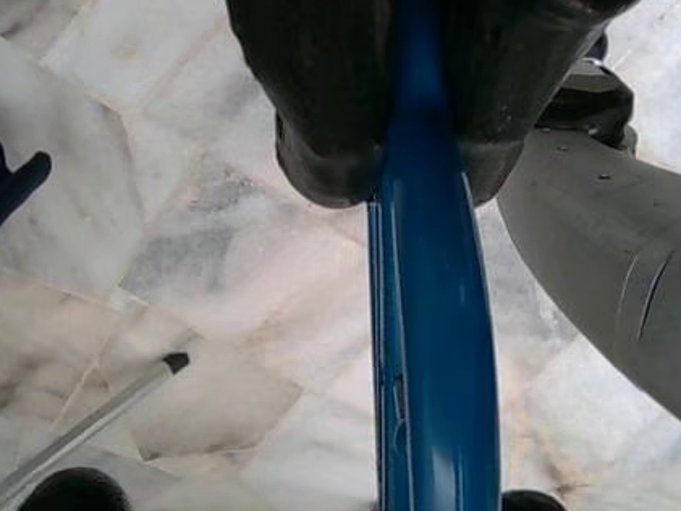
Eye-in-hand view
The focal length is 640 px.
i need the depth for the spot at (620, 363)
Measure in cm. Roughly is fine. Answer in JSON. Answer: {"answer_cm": 24}
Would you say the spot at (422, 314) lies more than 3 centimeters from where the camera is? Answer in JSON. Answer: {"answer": true}
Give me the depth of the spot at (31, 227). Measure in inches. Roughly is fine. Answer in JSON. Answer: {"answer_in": 33}
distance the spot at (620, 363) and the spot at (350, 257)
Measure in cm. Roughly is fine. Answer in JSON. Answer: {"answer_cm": 62}
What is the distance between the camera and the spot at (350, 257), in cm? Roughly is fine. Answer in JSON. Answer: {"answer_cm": 86}
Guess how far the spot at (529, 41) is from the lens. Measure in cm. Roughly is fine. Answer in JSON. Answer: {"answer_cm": 6}
